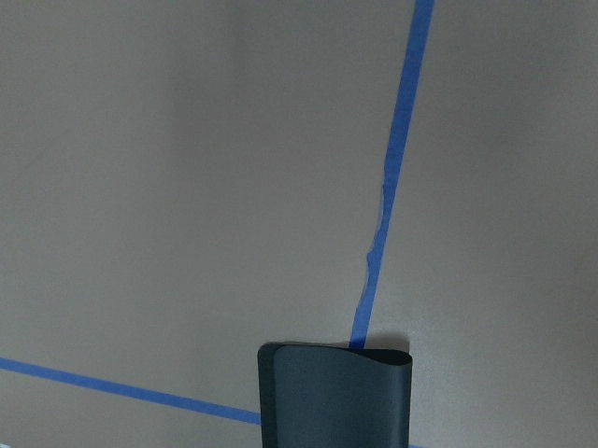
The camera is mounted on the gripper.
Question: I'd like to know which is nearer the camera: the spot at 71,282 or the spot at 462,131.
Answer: The spot at 462,131

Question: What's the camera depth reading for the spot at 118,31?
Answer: 23.6 centimetres

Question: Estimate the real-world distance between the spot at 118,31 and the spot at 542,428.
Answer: 35.3 centimetres

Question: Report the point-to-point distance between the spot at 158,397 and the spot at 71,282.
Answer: 10.1 centimetres

